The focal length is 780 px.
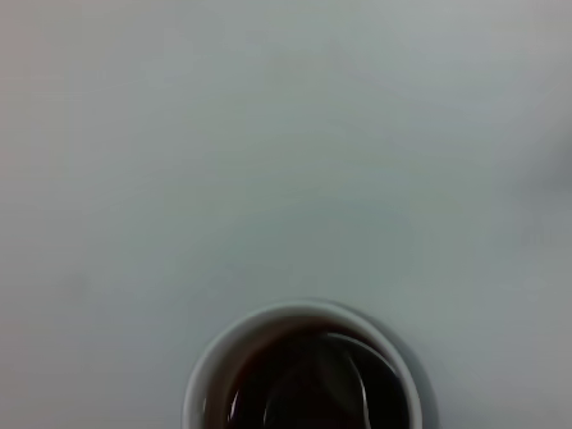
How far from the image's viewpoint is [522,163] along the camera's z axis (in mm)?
357

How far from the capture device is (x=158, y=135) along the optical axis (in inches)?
15.35

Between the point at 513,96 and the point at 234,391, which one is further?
the point at 513,96

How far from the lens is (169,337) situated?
0.360 meters

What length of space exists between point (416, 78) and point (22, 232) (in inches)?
8.20

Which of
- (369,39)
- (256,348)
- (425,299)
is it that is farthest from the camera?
(369,39)

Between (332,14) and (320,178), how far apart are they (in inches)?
3.38

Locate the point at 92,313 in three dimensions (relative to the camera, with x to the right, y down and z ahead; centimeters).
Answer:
(-9.3, 4.7, 36.9)

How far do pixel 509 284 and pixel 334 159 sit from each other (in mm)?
96

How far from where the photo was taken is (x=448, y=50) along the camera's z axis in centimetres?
37.8

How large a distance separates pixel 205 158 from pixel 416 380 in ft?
0.474

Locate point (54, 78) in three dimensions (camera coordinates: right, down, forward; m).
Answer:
(-0.123, -0.072, 0.409)

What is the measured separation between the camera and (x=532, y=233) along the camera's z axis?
34.8cm

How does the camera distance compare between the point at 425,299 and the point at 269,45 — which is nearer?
the point at 425,299

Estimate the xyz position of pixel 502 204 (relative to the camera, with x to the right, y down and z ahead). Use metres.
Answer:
(0.095, -0.005, 0.354)

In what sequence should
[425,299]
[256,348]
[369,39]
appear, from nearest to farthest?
[256,348] < [425,299] < [369,39]

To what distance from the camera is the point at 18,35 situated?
42.0 centimetres

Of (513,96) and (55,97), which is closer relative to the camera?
(513,96)

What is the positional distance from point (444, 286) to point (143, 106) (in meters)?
0.173

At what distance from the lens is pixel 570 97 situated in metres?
0.362

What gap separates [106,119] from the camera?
0.397m

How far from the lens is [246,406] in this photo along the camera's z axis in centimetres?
33.5

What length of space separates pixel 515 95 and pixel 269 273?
139 millimetres
